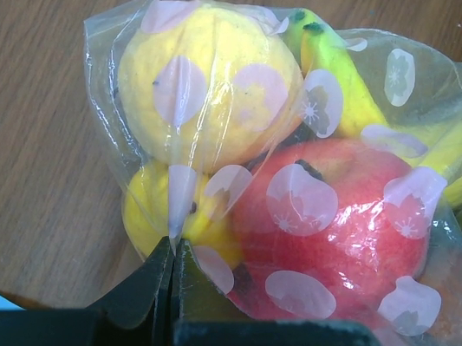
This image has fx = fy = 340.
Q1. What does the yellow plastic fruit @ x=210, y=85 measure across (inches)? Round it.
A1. 3 inches

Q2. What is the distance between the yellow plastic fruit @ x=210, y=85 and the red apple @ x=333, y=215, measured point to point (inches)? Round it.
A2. 3 inches

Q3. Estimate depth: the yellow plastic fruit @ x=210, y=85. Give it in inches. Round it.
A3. 5 inches

